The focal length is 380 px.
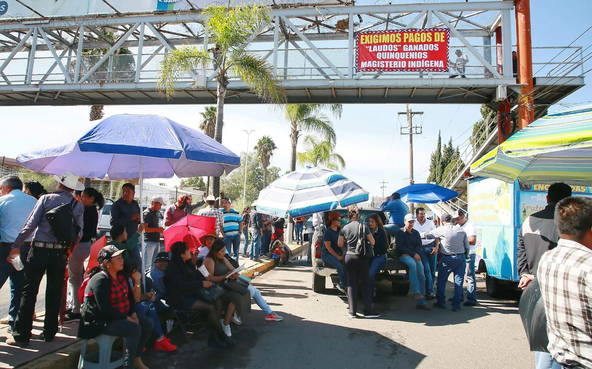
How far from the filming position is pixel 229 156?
607cm

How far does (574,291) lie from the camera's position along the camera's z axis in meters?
2.29

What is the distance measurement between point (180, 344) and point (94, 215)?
2.25 m

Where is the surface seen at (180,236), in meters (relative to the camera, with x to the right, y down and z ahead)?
(-2.00, 0.90, 6.59)

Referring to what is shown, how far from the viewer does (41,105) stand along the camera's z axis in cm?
1772

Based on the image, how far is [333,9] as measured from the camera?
48.8 feet

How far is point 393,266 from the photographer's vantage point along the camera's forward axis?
784 cm

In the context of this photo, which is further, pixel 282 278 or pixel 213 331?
pixel 282 278

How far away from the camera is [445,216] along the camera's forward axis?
802 centimetres

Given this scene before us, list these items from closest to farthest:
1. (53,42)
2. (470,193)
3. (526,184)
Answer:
(526,184), (470,193), (53,42)

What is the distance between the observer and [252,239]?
12.5 metres

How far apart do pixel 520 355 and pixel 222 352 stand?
3996 mm

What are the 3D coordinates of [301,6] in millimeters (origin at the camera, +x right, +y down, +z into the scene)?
(202, -7012, 14961)

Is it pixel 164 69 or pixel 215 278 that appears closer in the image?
pixel 215 278

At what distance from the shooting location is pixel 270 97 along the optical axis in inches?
454

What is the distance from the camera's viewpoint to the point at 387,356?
5020mm

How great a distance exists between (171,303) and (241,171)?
211ft

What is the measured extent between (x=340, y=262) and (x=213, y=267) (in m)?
3.04

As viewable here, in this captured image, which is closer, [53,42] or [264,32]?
[264,32]

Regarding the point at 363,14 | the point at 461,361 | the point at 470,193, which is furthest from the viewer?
the point at 363,14

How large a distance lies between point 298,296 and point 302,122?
15395 mm

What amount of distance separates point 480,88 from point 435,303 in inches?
371

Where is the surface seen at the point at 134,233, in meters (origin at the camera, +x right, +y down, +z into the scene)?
(-2.69, 0.81, 6.32)
